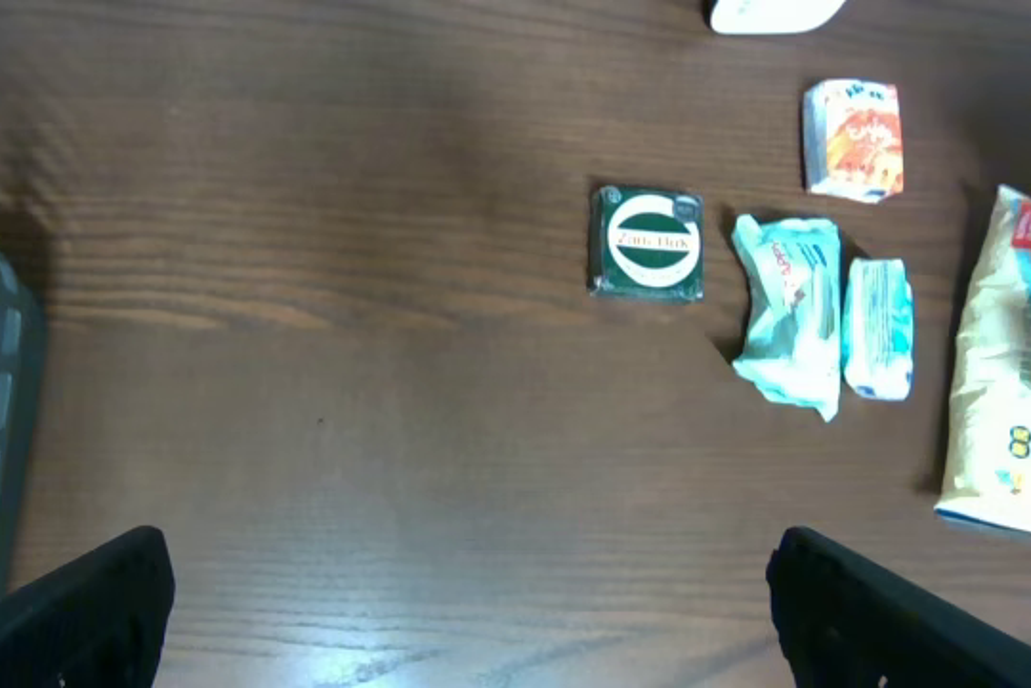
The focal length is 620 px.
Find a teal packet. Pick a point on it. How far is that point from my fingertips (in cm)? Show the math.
Where the fingertips would meet: at (458, 565), depth ≈ 9.5 cm
Teal packet: at (789, 251), depth ≈ 36.9 cm
Ahead = object depth − fingertip depth = 36.9 − 9.5 = 27.4 cm
Right of the fingertips ≈ 19.5 cm
Down from the fingertips ≈ -9.0 cm
Distance = √(ahead² + right² + down²) = √(27.4² + 19.5² + (-9.0)²) = 34.8 cm
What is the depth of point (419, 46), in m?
0.398
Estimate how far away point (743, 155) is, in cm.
40.8
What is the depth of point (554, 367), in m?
0.373
